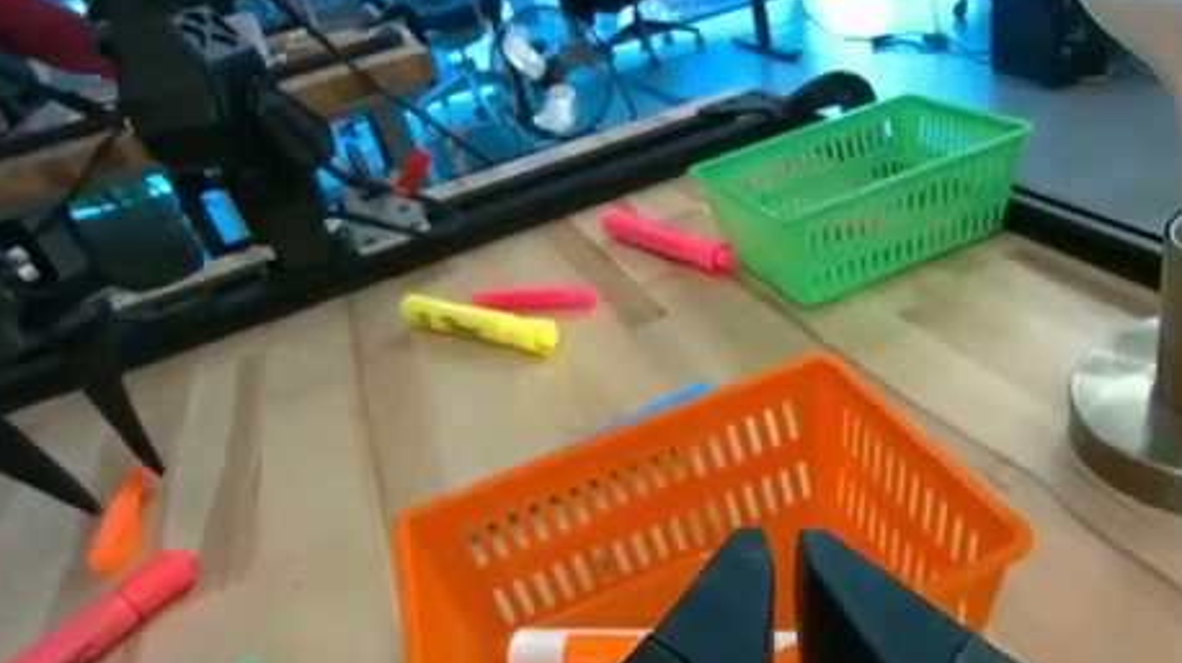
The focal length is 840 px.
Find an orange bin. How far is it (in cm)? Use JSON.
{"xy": [569, 543], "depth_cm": 27.8}
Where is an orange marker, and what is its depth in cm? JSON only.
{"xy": [114, 543], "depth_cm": 37.3}
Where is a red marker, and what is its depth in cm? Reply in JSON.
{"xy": [677, 243], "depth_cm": 49.9}
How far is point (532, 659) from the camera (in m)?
0.254
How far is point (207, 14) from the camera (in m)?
0.490
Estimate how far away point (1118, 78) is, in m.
3.111
